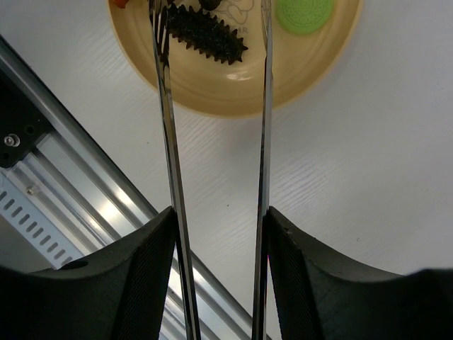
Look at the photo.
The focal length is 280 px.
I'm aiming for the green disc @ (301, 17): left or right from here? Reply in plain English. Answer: The green disc @ (301, 17) lies to the gripper's right.
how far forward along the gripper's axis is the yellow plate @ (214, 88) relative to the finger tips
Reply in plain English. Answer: To be level with the yellow plate @ (214, 88), the gripper must still advance 0.136 m.
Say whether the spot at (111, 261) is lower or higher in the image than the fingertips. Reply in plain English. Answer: In the image, the spot at (111, 261) appears lower than the fingertips.
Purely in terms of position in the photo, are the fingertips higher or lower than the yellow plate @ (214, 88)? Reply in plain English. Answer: In the photo, the fingertips appear lower than the yellow plate @ (214, 88).
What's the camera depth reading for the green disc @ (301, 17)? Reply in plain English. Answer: The camera is separated from the green disc @ (301, 17) by 0.224 m.
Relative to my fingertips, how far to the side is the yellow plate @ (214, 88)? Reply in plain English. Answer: To line the gripper up with the yellow plate @ (214, 88), it needs to move 0.006 m to the left.
